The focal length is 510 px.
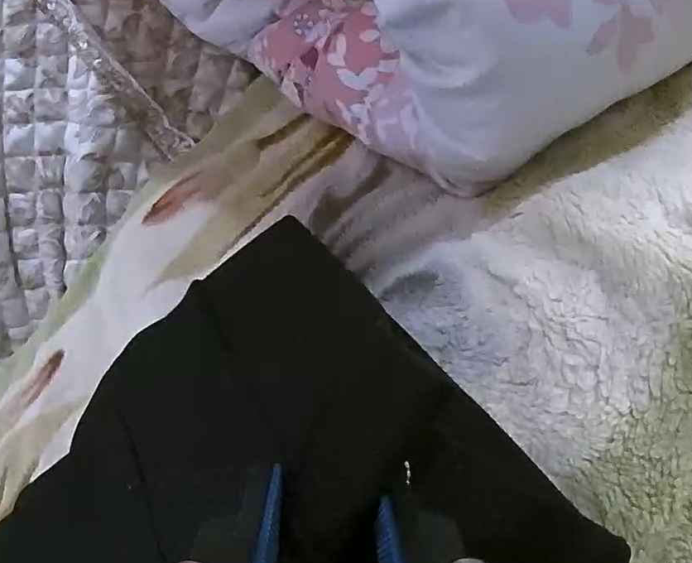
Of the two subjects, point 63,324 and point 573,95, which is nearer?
point 573,95

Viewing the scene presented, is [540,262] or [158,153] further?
[158,153]

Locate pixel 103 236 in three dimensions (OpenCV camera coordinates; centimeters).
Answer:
(-23.8, -5.0, 46.3)

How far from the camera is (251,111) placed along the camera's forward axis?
0.418 metres

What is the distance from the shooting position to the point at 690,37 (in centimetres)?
14.4

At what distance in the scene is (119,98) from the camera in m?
0.421

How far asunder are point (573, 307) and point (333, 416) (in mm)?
75

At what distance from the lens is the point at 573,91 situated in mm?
147

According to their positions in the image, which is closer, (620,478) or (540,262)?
(620,478)

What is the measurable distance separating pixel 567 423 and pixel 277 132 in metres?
0.300

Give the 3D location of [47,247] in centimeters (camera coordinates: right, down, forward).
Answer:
(-29.5, -4.2, 44.6)

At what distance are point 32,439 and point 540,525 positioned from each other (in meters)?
0.321

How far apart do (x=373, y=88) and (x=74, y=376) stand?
268mm

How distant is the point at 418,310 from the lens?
6.87 inches

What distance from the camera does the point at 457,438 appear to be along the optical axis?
123 mm

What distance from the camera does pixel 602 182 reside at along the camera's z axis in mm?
157

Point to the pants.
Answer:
[261, 372]

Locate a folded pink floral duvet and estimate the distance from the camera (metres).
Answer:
(492, 0), 0.119 metres

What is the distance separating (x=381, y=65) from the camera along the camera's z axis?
0.233 metres
